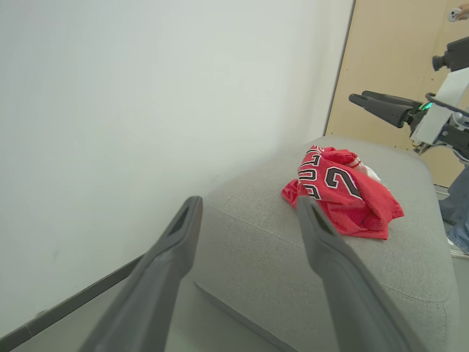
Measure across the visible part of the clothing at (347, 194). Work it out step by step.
Real size ≈ 19.5 cm
Endpoints: (300, 165), (390, 222)
Size in the image = √((390 − 300)² + (222 − 165)²) = 107 px
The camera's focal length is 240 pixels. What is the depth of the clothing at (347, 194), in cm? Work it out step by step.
Distance from the camera = focal length × real size ÷ size in the image = 240 × 19.5 ÷ 107 = 43.7 cm
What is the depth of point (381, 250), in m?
0.427
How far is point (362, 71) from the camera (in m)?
1.719
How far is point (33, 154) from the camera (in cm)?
47.1
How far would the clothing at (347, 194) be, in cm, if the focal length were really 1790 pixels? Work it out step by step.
Distance from the camera = focal length × real size ÷ size in the image = 1790 × 19.5 ÷ 107 = 326.2 cm
